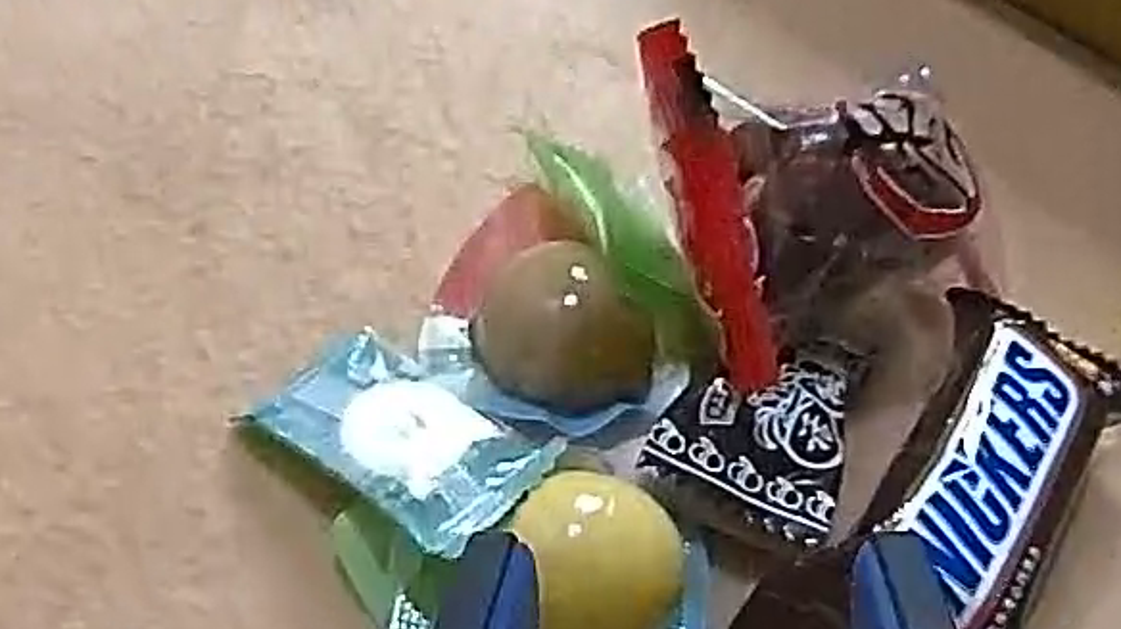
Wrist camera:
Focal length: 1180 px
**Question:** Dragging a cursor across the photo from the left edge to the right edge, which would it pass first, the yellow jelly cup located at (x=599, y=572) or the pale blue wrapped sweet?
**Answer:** the pale blue wrapped sweet

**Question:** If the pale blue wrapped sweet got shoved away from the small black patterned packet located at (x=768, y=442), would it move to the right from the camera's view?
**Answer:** no

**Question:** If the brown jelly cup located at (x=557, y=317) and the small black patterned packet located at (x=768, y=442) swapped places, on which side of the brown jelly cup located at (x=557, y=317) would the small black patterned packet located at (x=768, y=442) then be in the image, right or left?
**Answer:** left

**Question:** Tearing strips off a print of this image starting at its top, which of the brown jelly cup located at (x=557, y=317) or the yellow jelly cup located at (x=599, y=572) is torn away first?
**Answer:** the brown jelly cup

